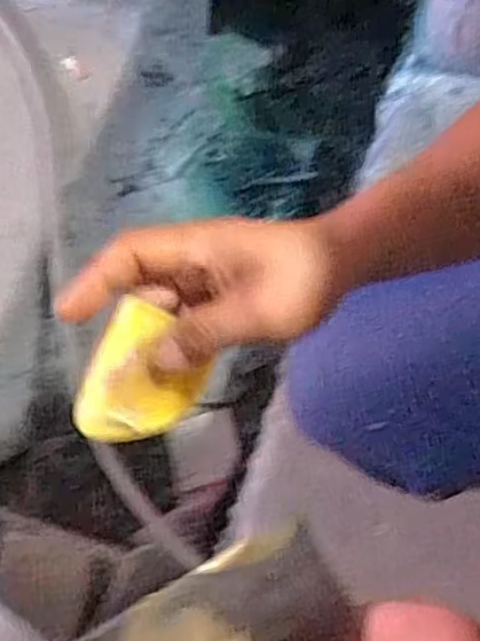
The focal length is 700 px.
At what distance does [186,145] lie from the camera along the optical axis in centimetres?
117.6

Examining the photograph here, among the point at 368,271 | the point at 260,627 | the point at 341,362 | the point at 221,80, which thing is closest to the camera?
the point at 260,627

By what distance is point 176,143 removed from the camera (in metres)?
1.165

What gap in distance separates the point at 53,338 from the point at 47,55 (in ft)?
1.347

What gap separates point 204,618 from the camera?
12.73 inches

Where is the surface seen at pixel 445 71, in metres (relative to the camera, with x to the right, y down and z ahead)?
(0.284, -0.344, 0.938)

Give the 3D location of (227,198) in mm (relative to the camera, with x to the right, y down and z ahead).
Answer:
(-20, -206, 1181)

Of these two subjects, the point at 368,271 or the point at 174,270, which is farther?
the point at 368,271

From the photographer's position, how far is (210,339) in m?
0.336

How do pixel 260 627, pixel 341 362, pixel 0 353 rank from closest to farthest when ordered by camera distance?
1. pixel 260 627
2. pixel 341 362
3. pixel 0 353

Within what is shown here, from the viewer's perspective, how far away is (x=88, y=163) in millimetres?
1015

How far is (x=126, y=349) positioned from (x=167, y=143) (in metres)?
0.875

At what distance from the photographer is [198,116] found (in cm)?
121.5

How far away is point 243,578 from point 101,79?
86.7 cm

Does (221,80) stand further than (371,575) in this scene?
Yes

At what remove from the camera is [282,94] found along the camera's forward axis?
126.3 centimetres

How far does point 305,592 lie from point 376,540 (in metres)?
0.503

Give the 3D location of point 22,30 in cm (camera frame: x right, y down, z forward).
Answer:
(-31.3, -42.0, 102.6)

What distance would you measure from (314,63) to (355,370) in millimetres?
855

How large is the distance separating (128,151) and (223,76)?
11.83 inches

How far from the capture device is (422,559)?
77.6cm

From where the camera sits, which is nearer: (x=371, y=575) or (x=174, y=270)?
(x=174, y=270)

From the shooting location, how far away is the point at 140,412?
0.355 metres
